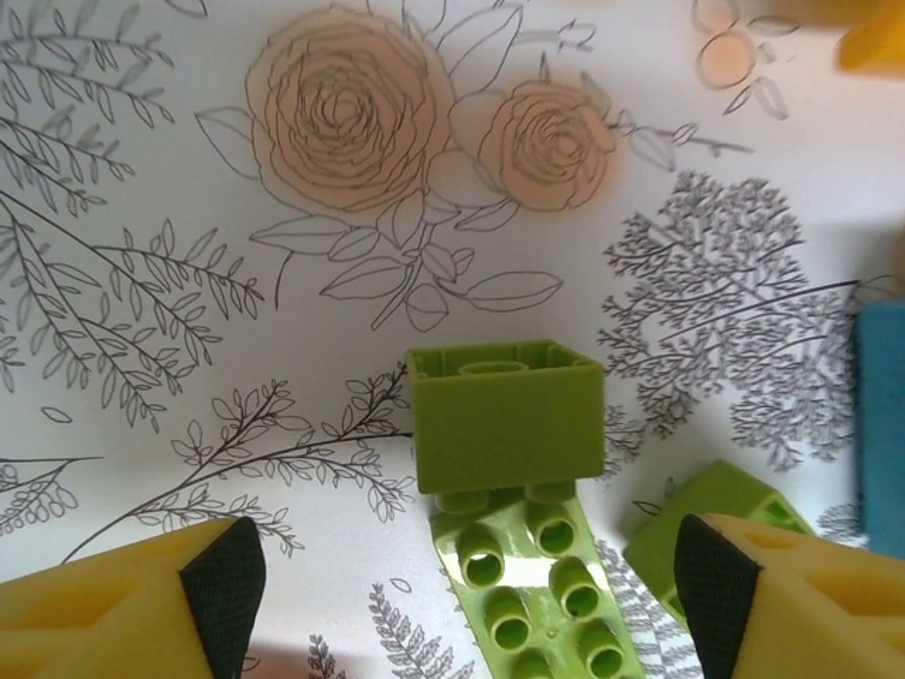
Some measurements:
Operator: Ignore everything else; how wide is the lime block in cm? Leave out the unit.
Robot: 3.1
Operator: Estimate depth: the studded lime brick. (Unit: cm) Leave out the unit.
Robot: 11.8
